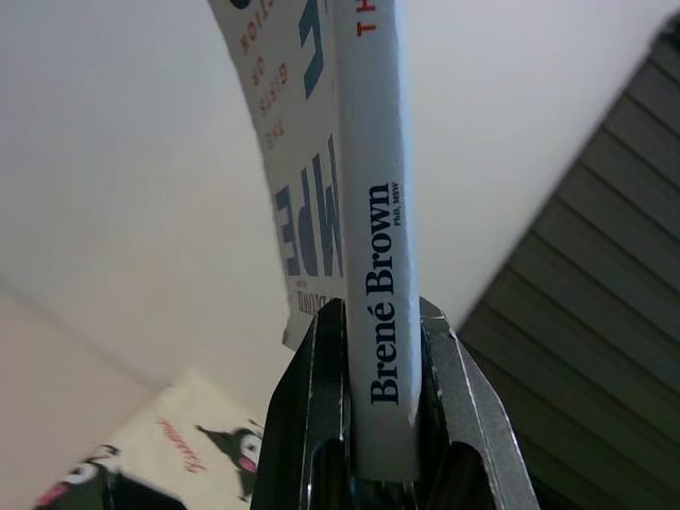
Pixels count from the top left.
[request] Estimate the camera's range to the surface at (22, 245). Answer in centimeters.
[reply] Somewhere near 82.3 cm.
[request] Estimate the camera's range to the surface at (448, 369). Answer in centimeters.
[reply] Somewhere near 7.2 cm.
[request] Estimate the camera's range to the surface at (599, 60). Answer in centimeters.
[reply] Somewhere near 85.6 cm.
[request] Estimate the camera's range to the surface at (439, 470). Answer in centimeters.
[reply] Somewhere near 6.5 cm.
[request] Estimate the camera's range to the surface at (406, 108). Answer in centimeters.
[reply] Somewhere near 6.8 cm.
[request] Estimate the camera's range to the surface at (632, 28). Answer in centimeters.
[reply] Somewhere near 84.9 cm.
